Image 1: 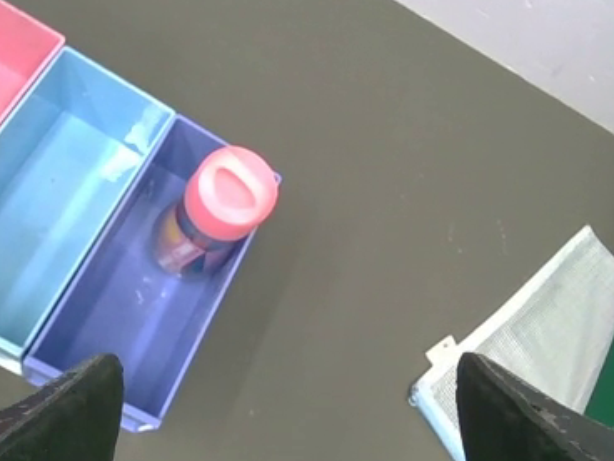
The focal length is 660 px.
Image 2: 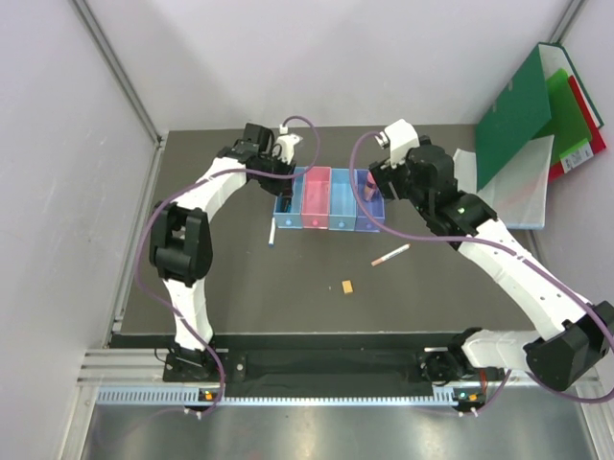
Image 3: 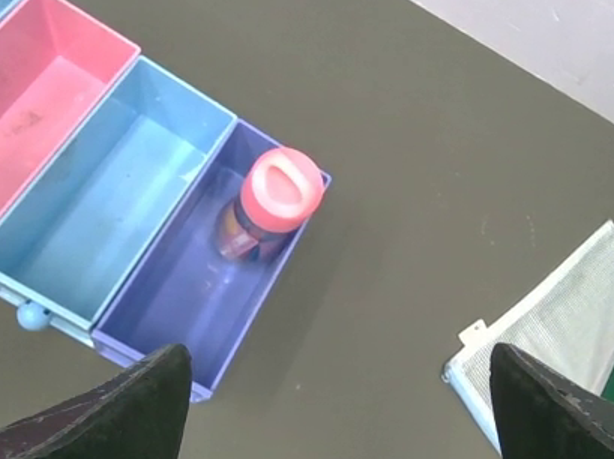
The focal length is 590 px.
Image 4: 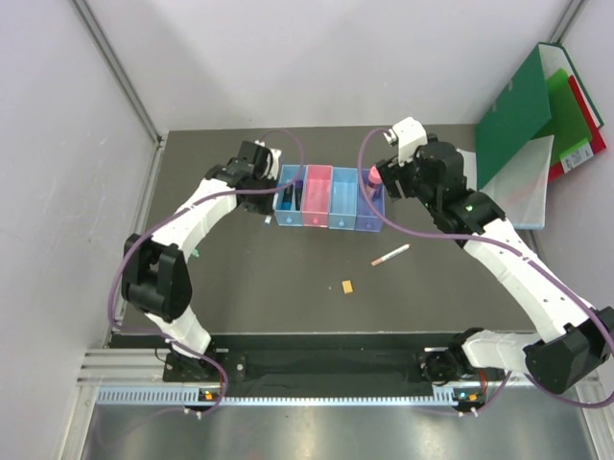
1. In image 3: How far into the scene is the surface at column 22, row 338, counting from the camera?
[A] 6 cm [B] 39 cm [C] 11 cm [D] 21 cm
B
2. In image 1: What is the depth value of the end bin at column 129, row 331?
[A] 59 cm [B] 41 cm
B
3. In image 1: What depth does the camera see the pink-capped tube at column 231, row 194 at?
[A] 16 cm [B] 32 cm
B
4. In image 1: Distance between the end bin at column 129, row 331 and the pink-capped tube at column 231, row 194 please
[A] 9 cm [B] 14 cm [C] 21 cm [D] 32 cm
B
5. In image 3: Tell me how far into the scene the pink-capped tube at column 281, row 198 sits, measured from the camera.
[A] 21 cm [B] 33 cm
B
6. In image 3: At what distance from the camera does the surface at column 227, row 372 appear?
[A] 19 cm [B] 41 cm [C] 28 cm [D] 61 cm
B
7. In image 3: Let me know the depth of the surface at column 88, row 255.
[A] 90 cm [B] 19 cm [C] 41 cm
C
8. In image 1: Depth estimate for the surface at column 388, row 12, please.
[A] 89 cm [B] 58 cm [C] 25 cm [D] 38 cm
B
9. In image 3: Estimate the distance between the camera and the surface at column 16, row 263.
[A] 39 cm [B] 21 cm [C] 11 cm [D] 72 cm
A
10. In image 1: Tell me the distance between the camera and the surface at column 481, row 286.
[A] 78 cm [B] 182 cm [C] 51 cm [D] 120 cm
C
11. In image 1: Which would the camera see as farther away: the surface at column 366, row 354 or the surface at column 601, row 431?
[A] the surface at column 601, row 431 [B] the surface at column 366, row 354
B
